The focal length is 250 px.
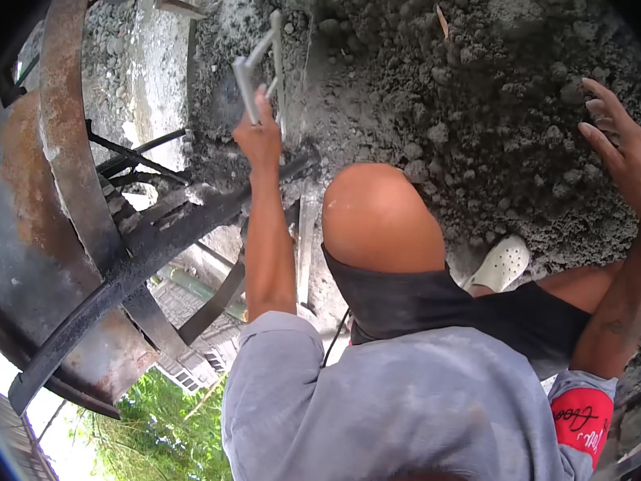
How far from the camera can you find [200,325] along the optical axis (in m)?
0.554

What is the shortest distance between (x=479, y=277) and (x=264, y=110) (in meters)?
0.574

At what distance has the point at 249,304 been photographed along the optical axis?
35.5cm

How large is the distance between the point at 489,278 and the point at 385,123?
435 mm

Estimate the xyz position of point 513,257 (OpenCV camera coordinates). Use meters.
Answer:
(0.447, 0.032, 0.440)

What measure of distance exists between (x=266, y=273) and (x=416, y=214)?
0.240 metres

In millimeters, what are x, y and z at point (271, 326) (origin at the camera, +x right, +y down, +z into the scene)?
(-58, 100, 272)

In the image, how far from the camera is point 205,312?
0.579 metres

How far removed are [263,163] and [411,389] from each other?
1.158ft

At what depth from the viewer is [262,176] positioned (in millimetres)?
370

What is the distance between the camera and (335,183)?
8.89 inches

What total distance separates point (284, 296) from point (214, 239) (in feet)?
3.081

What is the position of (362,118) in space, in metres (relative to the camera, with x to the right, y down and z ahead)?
(0.099, -0.296, 0.539)

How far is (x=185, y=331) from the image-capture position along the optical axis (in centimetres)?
53.2

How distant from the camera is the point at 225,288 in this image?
0.643m

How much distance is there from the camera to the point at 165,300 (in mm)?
1500

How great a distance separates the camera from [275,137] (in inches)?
13.24

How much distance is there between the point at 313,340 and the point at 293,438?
140 millimetres
